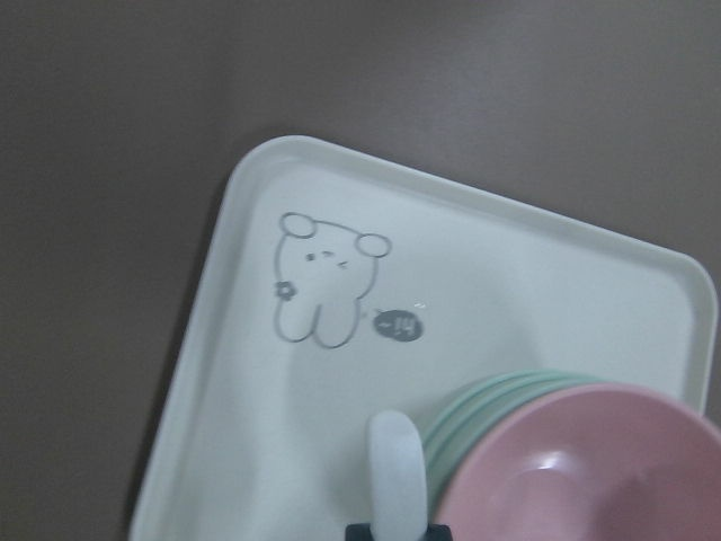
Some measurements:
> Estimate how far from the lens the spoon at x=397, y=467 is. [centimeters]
14.4 centimeters
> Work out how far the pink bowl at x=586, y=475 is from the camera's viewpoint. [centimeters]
26.3 centimeters
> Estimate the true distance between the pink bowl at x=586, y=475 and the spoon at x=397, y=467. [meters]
0.164 meters
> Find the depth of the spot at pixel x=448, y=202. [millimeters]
290 millimeters
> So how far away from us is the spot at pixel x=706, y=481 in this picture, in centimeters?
22.2 centimeters
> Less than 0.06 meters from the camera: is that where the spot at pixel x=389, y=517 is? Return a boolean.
false
